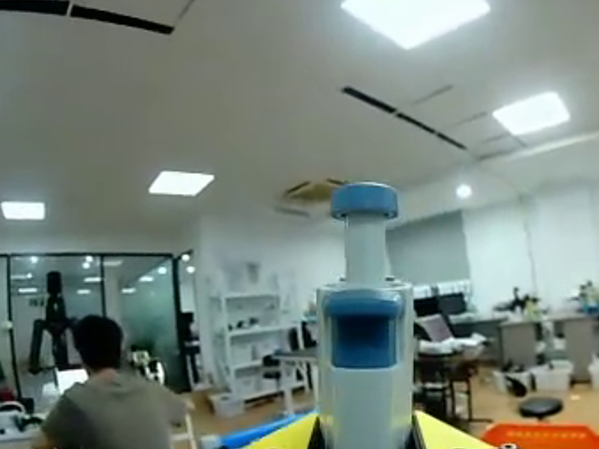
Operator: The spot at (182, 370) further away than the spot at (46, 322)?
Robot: Yes.
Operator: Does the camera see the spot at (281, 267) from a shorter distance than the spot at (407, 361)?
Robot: No.
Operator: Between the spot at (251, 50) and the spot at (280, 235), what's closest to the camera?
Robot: spot at (251, 50)
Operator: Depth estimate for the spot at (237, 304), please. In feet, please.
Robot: 16.2
